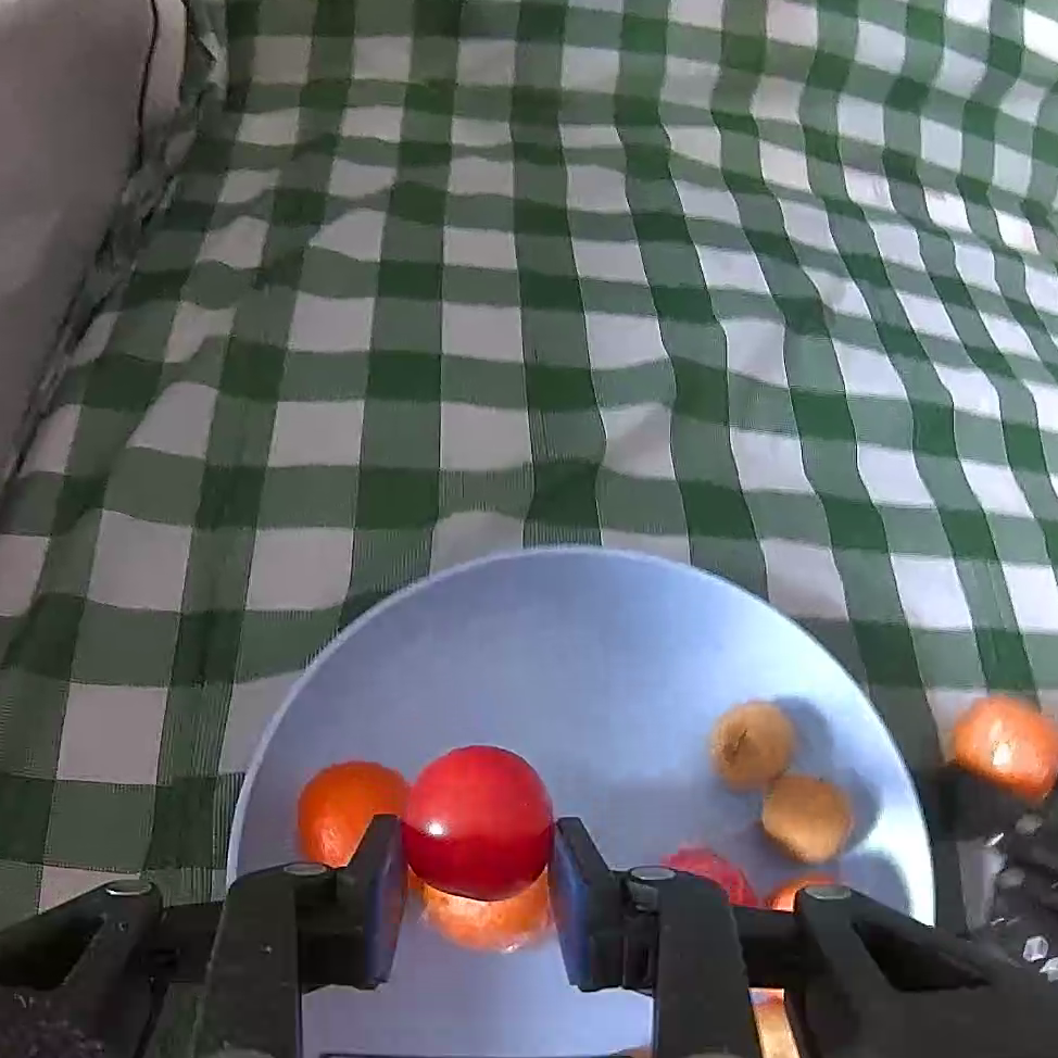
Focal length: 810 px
Query: Would you mind estimating how wide the small red round fruit seen at (477, 819) is? (in inches) Just the number.
Result: 1.0
Query: Please compare the small red round fruit seen at (477, 819) and the green-and-white checked cloth and say which is nearer to the camera.
Result: small red round fruit
Query: How far is the orange fruit seen at (338, 805) from me, looking through this camera? (in inches) Just the number.
Result: 7.5
